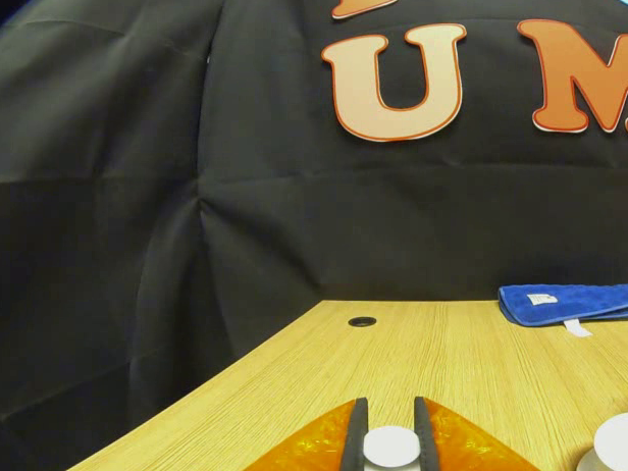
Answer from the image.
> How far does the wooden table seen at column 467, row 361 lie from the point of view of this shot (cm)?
That's 39.6 centimetres.
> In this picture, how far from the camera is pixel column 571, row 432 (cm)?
Somewhere near 18.1 centimetres.
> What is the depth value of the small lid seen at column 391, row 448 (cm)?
That's 9.2 centimetres.
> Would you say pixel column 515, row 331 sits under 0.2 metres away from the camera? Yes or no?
no
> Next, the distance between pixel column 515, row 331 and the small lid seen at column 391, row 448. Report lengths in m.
0.504 metres
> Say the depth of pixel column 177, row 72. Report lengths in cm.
Roughly 64.0 centimetres.
